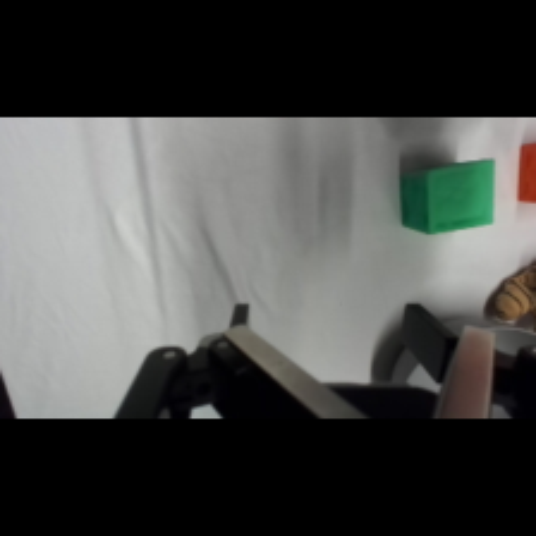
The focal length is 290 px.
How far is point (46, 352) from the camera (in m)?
0.34
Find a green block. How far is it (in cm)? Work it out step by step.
Pixel: (458, 197)
Edge pixels: (445, 167), (453, 229)
Size in the image = sqrt((453 - 445)^2 + (229 - 167)^2) = 63 px
Real size ≈ 5.3 cm
Depth = focal length * real size / size in the image = 290 * 5.3 / 63 = 24.4 cm
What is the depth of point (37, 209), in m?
0.30
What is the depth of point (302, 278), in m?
0.32
